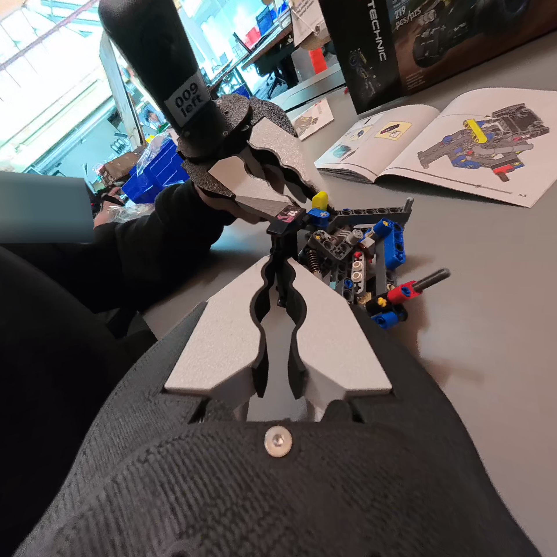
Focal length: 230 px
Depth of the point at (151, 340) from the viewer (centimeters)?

32.4 centimeters

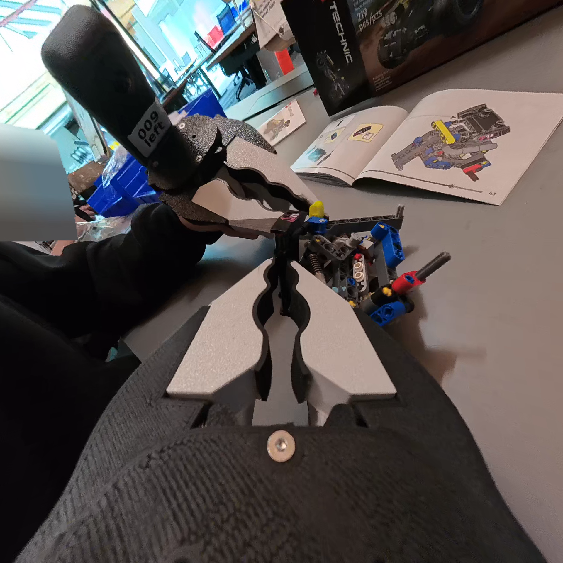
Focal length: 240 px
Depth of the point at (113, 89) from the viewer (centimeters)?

14.7 centimeters

